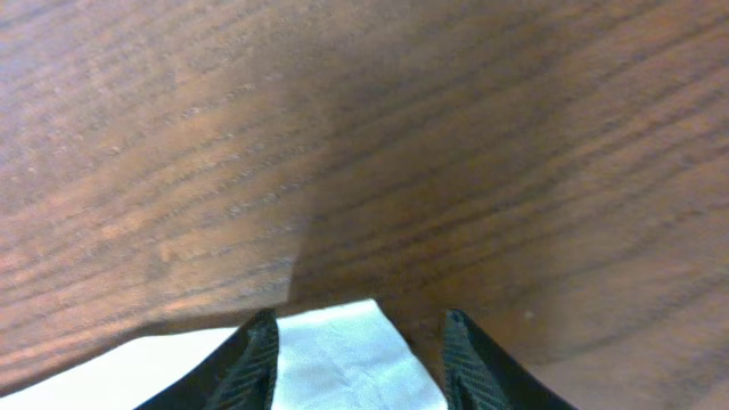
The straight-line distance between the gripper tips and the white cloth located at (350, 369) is 0.015 metres.
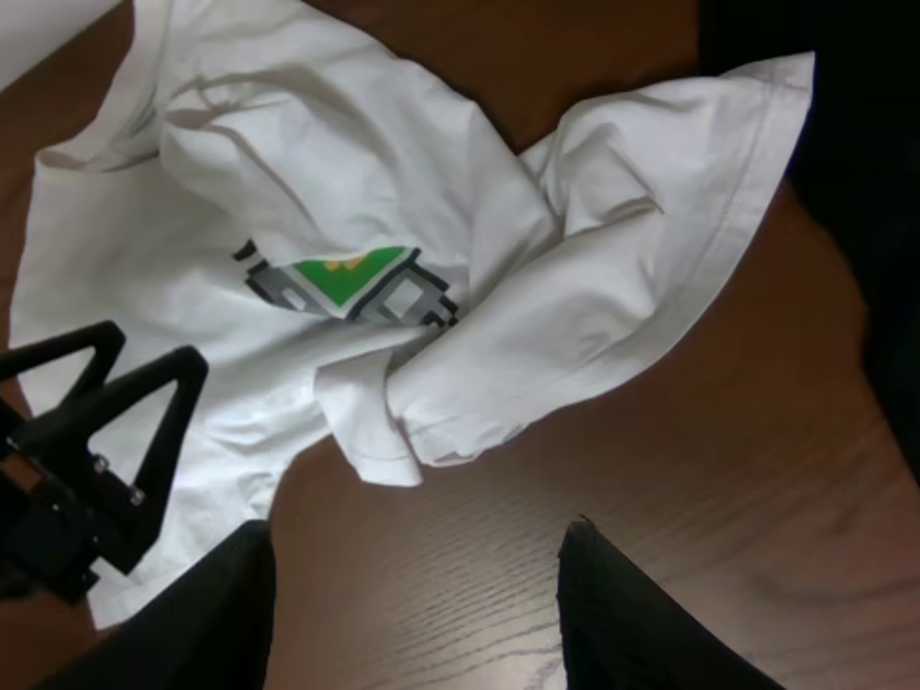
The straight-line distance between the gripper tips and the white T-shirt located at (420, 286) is 0.291 metres.
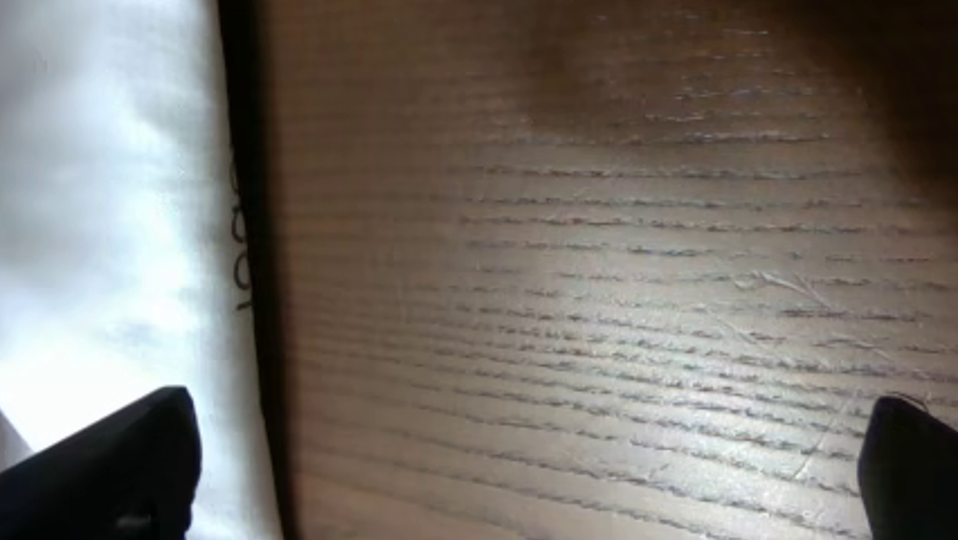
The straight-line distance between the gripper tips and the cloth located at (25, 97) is 0.143 metres.
